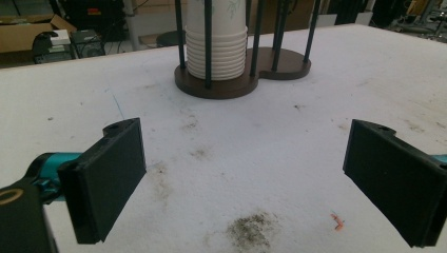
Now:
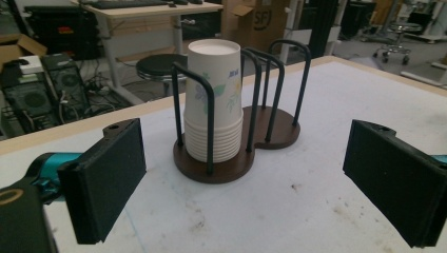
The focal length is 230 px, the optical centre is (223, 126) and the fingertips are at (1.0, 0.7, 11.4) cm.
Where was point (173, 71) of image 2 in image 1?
out of view
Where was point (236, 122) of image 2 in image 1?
[239, 33]
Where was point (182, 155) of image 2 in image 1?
[184, 76]
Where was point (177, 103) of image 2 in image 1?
[179, 14]
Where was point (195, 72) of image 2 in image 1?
out of view
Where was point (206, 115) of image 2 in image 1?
[203, 17]
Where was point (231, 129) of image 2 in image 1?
[232, 39]
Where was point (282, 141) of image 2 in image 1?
[290, 71]
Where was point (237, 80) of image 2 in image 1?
out of view
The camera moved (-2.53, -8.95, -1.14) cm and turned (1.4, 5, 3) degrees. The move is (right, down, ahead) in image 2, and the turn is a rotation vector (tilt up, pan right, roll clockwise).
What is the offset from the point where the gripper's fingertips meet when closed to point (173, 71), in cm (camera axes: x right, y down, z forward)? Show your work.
Same point in image 1: out of view, so can't triangulate
Depth by eye ≈ 23.2 cm
Right of the camera = (x - centre x) · depth / focal length = (173 - 223) · 23.2 / 230 = -5.0 cm
Down from the camera = (y - centre y) · depth / focal length = (71 - 126) · 23.2 / 230 = -5.5 cm
Offset = (right, down, depth) - fingertips = (-5.0, -5.5, 23.2) - (1.0, 0.7, 11.4) = (-6.0, -6.2, 11.8) cm
Would the fingertips close on that exact spot? no
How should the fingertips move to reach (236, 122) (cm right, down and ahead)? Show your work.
Same point in image 1: (239, 33)
Lens distortion: small
Without the rotation = (239, 33) rotated by (-1.4, -5, -3) degrees = (214, 39)
Shift in y = 39 - 122 = -83 px
Pixels from centre = 39 - 126 = -87 px
Depth = (focal length · move down - pixels from centre · move ahead) / shift = (230 · (-8.95) - (-87) · (-1.14)) / (-83) = (-2058.5 - 99.18) / (-83) = -2157.68 / (-83) = 26.0 cm
Right of the camera = (x - centre x) · depth / focal length = (236 - 223) · 26.0 / 230 = 1.5 cm
Down from the camera = (y - centre y) · depth / focal length = (122 - 126) · 26.0 / 230 = -0.5 cm
Offset = (right, down, depth) - fingertips = (1.5, -0.5, 26.0) - (1.0, 0.7, 11.4) = (0.5, -1.2, 14.6) cm
Would the fingertips close on that exact spot? no
